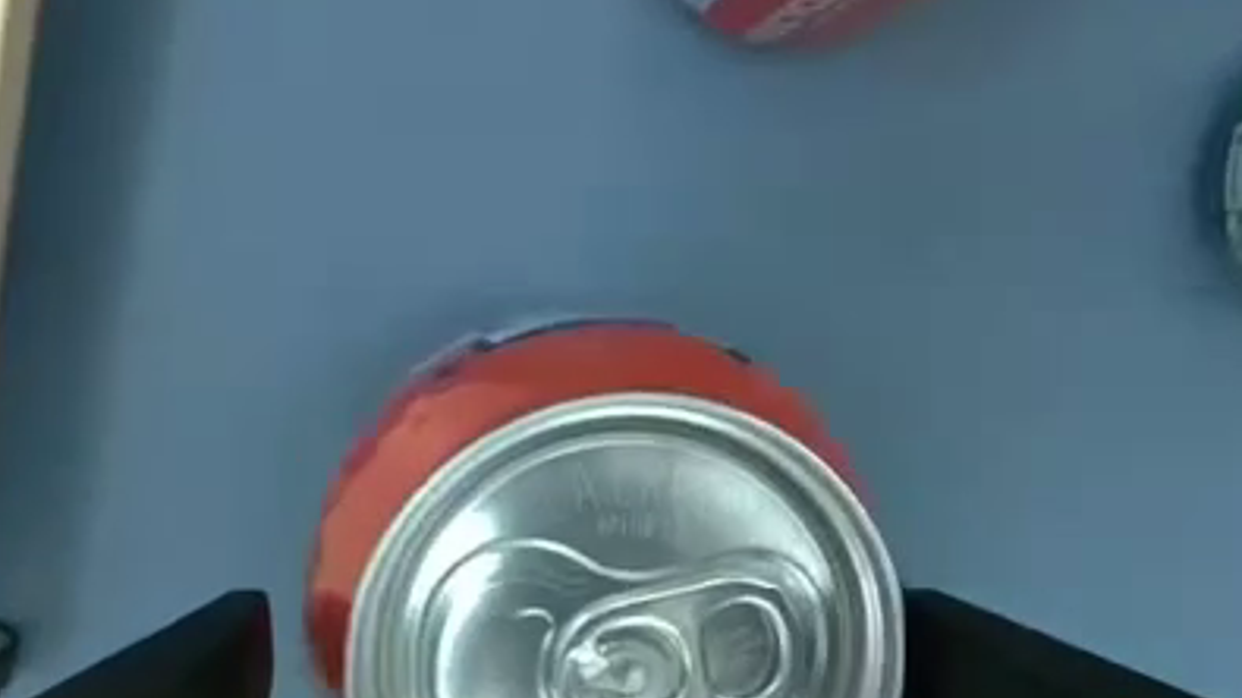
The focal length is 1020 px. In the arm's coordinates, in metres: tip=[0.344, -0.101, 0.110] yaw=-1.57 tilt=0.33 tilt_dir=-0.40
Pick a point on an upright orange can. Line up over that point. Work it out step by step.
Upright orange can: at (611, 655)
Spot straight below the gripper: (581, 637)
Gap right in the image ~ 0.000 m
Gap up in the image ~ 0.000 m
Image right, in the arm's axes = (cos(yaw), sin(yaw)) = (cos(-1.57), sin(-1.57)) = (0.001, -1.000)
Image up, in the arm's axes = (-sin(yaw), cos(yaw)) = (1.000, 0.001)
Move = gap right * image right + gap up * image up = 0.000 * (0.001, -1.000) + 0.000 * (1.000, 0.001) = (0.000, 0.000) m
New position = tip + move = (0.344, -0.101) + (0.000, 0.000) = (0.344, -0.101) m
Length of the move = sqrt(0.000**2 + 0.000**2) = 0.000 m
Lined up to begin with (within 0.02 m)? 0.000 < 0.02, so yes
